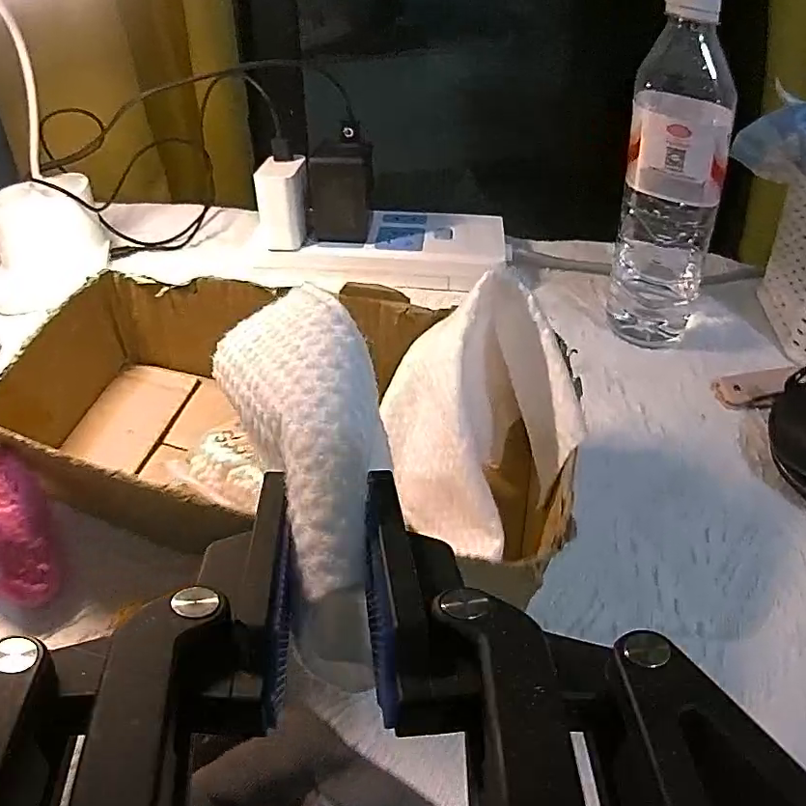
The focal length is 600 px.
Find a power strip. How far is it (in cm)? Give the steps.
Pixel: (410, 247)
Edges: (254, 242), (507, 255)
Apparent span = sqrt((507 - 254)^2 + (255 - 242)^2) = 253 px
True span ≈ 18.2 cm
Distance = focal length * true span / apparent span = 600 * 18.2 / 253 = 43.2 cm
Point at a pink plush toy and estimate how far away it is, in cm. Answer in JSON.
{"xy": [3, 500], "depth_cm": 23.1}
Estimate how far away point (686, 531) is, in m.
0.24
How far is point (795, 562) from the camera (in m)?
0.21
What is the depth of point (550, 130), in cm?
83.4
